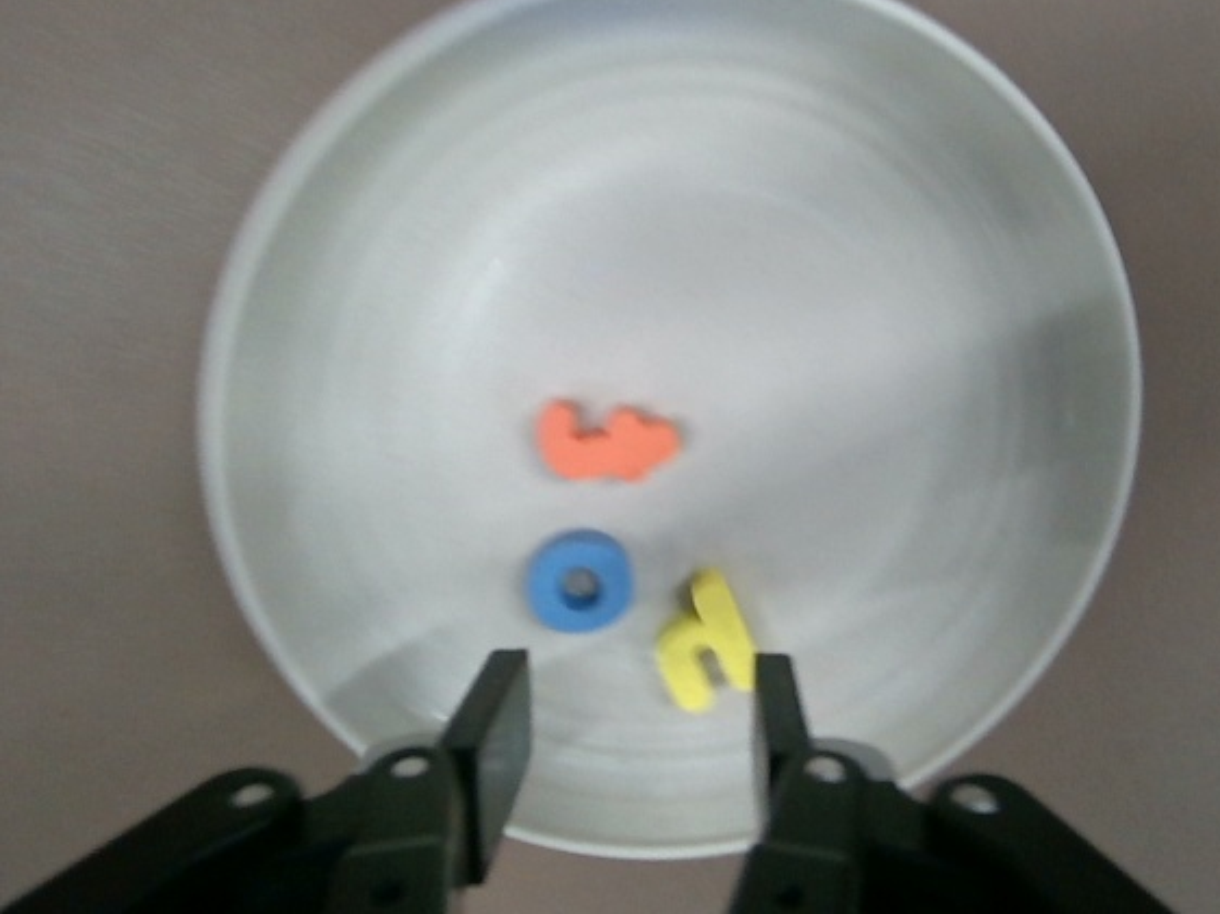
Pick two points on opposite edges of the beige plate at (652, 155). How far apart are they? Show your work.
Physical size ≈ 19.7 cm
Edge pixels: (267, 182), (1076, 620)
Size in pixels = √((1076 − 267)² + (620 − 182)²) = 920 px
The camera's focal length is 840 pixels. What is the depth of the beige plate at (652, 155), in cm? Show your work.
Depth = focal length × physical size / size in pixels = 840 × 19.7 / 920 = 18.0 cm
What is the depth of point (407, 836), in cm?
10.0
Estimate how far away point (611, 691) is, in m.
0.209
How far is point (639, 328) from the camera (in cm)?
19.1
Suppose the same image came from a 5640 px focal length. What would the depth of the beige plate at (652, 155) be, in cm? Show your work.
Depth = focal length × physical size / size in pixels = 5640 × 19.7 / 920 = 120.8 cm
